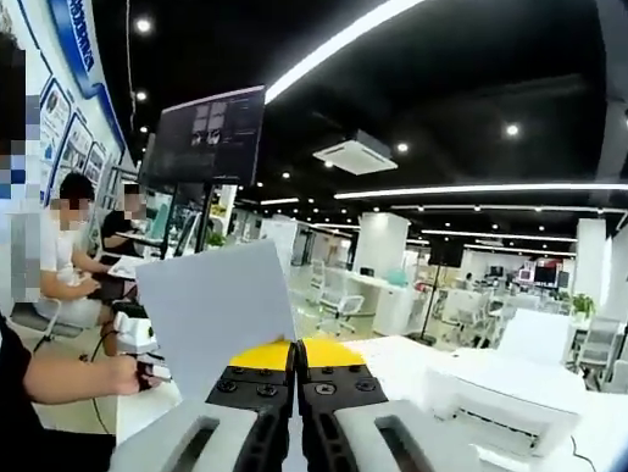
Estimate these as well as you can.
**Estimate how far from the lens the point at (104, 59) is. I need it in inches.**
61.1

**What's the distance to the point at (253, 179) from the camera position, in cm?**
79.3

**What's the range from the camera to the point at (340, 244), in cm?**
551.2

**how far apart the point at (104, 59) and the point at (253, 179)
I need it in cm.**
278.7

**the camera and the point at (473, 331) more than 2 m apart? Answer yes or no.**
yes

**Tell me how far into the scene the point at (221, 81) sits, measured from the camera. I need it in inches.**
104.9

